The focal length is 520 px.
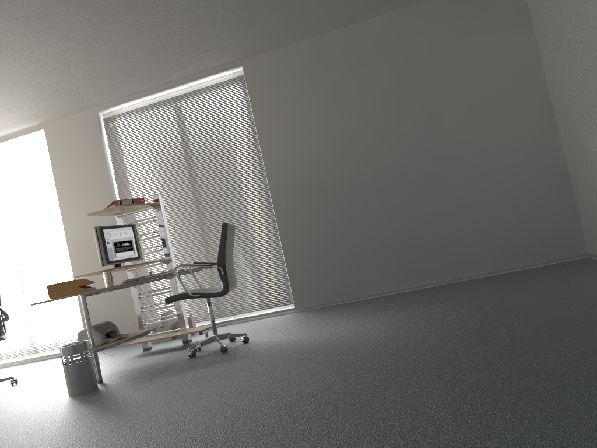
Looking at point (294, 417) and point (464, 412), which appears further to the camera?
point (294, 417)

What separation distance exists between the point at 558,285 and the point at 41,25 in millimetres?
4676

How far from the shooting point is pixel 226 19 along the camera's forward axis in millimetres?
4950

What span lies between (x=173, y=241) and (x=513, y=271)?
3892 mm

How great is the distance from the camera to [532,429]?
1603 millimetres

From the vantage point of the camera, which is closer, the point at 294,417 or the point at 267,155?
the point at 294,417

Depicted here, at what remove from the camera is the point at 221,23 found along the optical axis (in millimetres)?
4998

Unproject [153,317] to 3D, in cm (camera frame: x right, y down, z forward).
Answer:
(-180, 116, 642)

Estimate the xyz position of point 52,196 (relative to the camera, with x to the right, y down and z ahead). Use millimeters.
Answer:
(-3220, -362, 6759)

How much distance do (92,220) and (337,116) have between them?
11.0 feet

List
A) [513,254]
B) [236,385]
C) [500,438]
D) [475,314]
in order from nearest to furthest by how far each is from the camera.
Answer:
1. [500,438]
2. [236,385]
3. [475,314]
4. [513,254]

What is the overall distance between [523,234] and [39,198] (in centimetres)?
605

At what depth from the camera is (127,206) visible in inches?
197

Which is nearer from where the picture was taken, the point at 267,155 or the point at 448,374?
the point at 448,374

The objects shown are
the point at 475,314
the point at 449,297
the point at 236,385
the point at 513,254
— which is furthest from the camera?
the point at 513,254

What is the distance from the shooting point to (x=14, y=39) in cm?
446

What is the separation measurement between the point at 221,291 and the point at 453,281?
8.33 feet

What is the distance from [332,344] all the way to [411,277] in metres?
2.21

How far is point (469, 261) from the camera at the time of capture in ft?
17.8

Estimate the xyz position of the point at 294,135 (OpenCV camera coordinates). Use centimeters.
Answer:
(-4, -101, 589)

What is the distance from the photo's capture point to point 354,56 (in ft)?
18.7

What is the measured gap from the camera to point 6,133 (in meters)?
6.75

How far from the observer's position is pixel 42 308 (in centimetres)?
696
